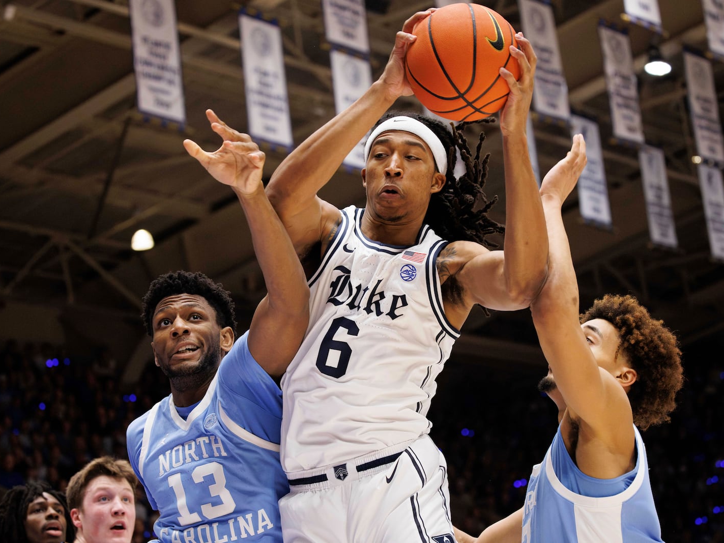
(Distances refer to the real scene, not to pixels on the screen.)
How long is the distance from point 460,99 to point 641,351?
1.22 metres

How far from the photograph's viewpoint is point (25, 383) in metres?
14.0

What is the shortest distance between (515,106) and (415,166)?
1.58ft

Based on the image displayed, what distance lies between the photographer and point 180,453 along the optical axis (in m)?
3.64

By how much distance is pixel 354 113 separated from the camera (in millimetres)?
3225

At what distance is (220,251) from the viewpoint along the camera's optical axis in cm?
1628

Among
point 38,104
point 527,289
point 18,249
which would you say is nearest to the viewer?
point 527,289

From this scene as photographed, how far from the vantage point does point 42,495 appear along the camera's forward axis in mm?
5263

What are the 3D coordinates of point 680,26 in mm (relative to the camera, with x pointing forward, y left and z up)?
(12429, -4089, 3142)

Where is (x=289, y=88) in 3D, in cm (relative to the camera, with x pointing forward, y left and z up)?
(1247, 92, 234)

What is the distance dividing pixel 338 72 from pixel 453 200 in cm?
597

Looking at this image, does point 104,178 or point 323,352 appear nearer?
point 323,352

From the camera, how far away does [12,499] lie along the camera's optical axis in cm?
526

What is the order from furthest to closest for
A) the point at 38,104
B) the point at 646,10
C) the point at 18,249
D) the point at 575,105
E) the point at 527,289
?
the point at 18,249 > the point at 575,105 > the point at 38,104 > the point at 646,10 > the point at 527,289

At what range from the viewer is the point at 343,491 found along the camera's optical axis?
311 cm

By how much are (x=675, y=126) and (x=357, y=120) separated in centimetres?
1419

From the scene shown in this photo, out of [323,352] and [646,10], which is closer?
[323,352]

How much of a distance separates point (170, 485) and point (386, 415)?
3.19 feet

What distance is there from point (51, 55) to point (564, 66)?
21.5ft

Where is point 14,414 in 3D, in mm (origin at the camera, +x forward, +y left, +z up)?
(13231, 4704, -1936)

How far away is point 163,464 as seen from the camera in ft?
12.1

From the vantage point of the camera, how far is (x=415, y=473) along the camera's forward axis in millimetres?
3115

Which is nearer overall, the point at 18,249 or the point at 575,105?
the point at 575,105
